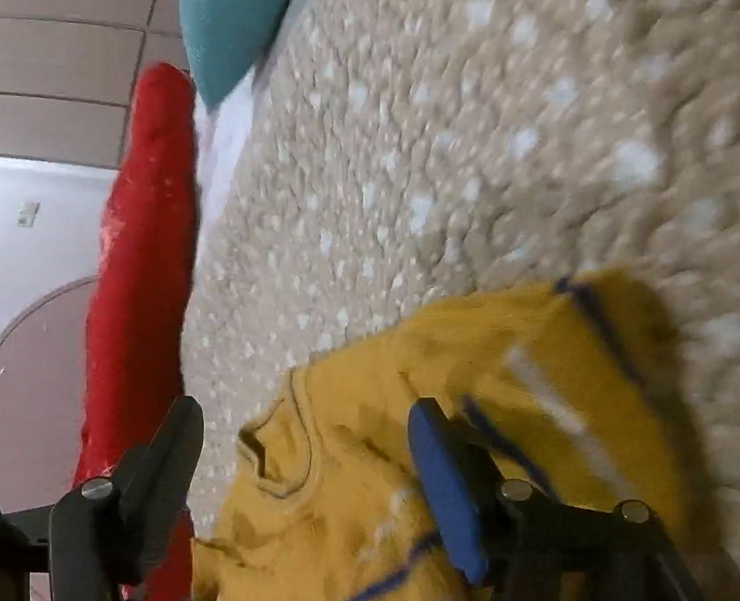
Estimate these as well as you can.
How far is the spot at pixel <460, 151> from me, looking through this camera? No need to be exact. Spell it out. -> nineteen centimetres
Is the spot at pixel <37, 235> set back farther from the camera than the spot at pixel <151, 498>? Yes or no? -> yes
Guess how far the spot at pixel <465, 177> is from the lens. No need to be exact. Spell it out. -> eighteen centimetres
From the camera, how far is the spot at pixel <8, 125>? No need to be exact. Spell it out. -> one hundred fifty-two centimetres
Tell me the distance between the spot at pixel <74, 118> and the spot at pixel <460, 151>. No need to be exact. Spell it out. -> two hundred thirty-three centimetres
